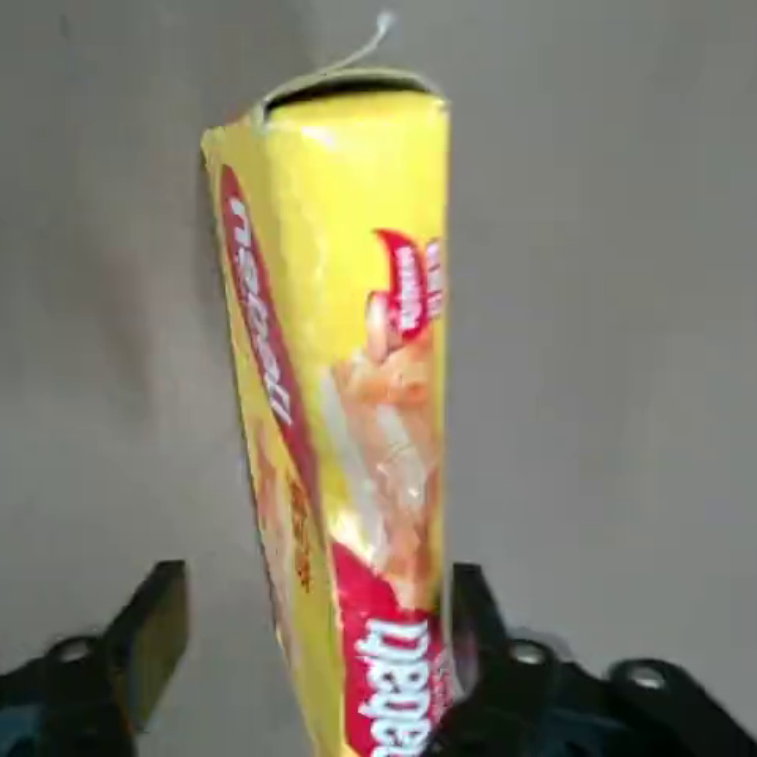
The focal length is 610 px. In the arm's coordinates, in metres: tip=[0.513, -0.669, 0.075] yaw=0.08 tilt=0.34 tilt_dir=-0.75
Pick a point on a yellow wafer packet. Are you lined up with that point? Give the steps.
Yellow wafer packet: pixel (344, 428)
Where the gripper would land: (321, 585)
Offset right in the image: about 0.001 m
Offset up in the image: about 0.056 m
Image right, in the arm's axes = (cos(yaw), sin(yaw)) = (cos(0.08), sin(0.08)) = (0.997, 0.080)
Image up, in the arm's axes = (-sin(yaw), cos(yaw)) = (-0.080, 0.997)
Move = offset right * image right + offset up * image up = 0.001 * (0.997, 0.080) + 0.056 * (-0.080, 0.997) = (-0.003, 0.056) m
Goal = tip + move = (0.513, -0.669) + (-0.003, 0.056) = (0.510, -0.613) m
Distance to move = sqrt((-0.003)^2 + 0.056^2) = 0.056 m
Lined up (within 0.02 m)? 0.056 >= 0.02, so no
